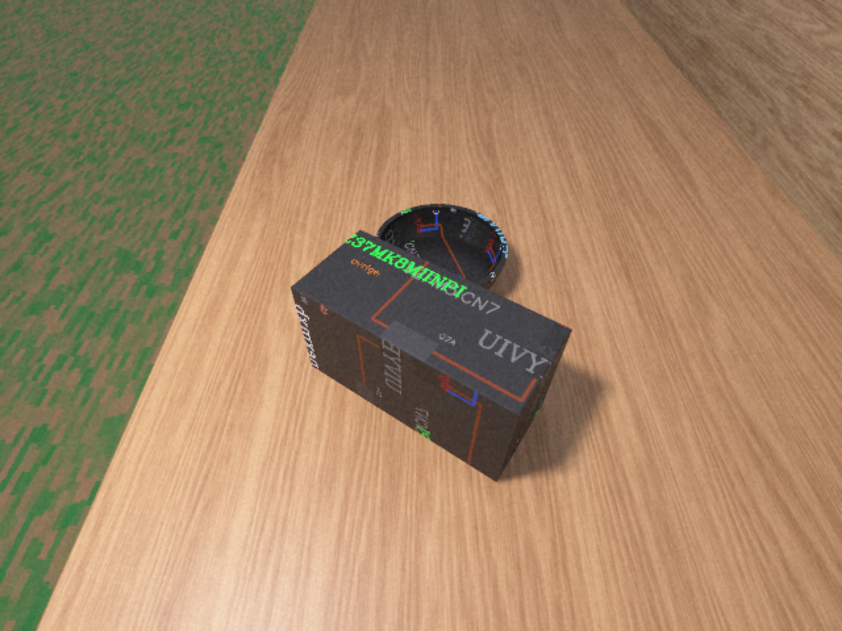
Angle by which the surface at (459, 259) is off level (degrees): 0
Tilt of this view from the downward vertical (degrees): 41
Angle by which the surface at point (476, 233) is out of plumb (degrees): 19
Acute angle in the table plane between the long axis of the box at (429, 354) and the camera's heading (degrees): 57
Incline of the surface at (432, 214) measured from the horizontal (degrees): 80
